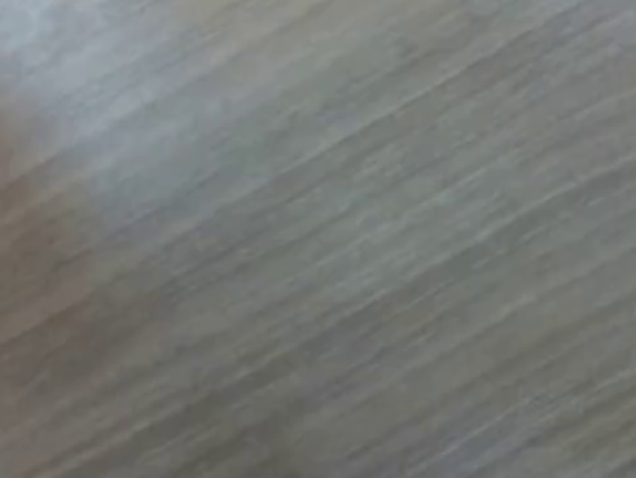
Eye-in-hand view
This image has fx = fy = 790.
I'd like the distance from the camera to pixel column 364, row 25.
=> About 14.6 centimeters
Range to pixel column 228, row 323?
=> About 15.3 centimeters
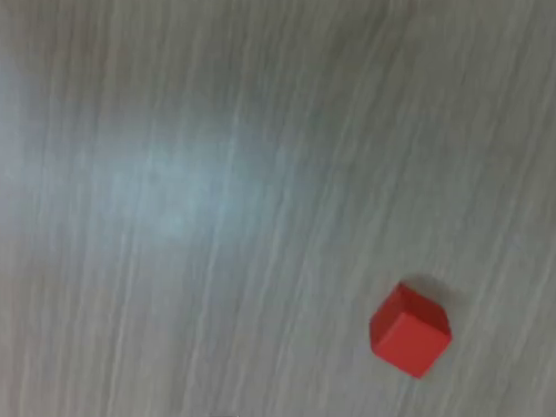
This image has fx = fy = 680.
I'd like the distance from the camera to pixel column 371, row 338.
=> About 30.3 centimeters
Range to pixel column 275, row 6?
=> About 26.7 centimeters
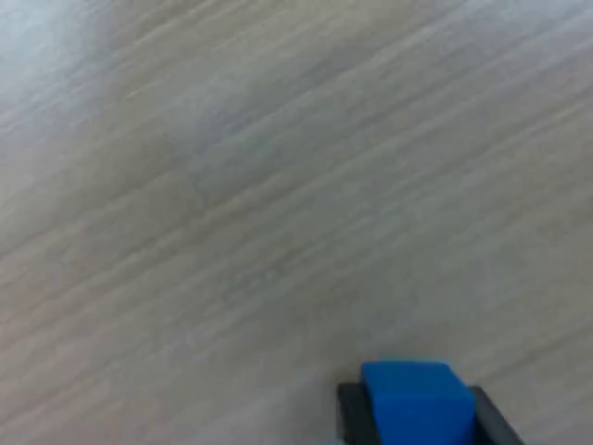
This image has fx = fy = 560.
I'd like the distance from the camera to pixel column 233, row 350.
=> About 17.9 centimeters
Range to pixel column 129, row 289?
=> About 17.6 centimeters
